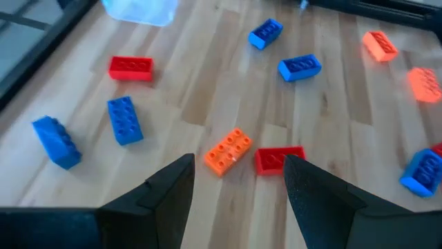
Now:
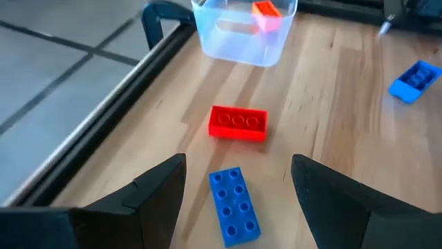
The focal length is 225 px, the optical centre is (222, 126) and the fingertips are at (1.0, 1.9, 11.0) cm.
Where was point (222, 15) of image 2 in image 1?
out of view
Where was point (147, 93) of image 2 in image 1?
[58, 51]
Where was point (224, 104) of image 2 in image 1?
[122, 55]
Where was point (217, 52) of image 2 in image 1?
[122, 14]
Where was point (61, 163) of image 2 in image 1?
out of view
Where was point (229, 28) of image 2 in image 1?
out of view
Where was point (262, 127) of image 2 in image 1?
[149, 69]
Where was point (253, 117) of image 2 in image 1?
[142, 62]
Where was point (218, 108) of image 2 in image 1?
[116, 57]
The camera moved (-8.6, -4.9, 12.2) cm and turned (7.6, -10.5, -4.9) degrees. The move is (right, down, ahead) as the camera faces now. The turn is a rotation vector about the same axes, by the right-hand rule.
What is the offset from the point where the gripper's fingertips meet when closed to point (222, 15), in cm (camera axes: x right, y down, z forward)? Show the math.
In image 1: out of view, so can't triangulate
Estimated depth ≈ 29.1 cm
Right of the camera = (x - centre x) × depth / focal length = (222 - 222) × 29.1 / 225 = 0.0 cm
Down from the camera = (y - centre y) × depth / focal length = (15 - 126) × 29.1 / 225 = -14.4 cm
Offset = (right, down, depth) - fingertips = (0.0, -14.4, 29.1) - (1.0, 1.9, 11.0) = (-1.0, -16.3, 18.1) cm
Between the fingers? no
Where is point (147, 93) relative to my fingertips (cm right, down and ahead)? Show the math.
In image 1: (58, 51)
Lens distortion: small, but the parallax is too slight for a reliable depth
Estimated depth ≈ 30.6 cm
Right of the camera = (x - centre x) × depth / focal length = (147 - 222) × 30.6 / 225 = -10.2 cm
Down from the camera = (y - centre y) × depth / focal length = (93 - 126) × 30.6 / 225 = -4.5 cm
Offset = (right, down, depth) - fingertips = (-10.2, -4.5, 30.6) - (1.0, 1.9, 11.0) = (-11.2, -6.4, 19.6) cm
Between the fingers? no
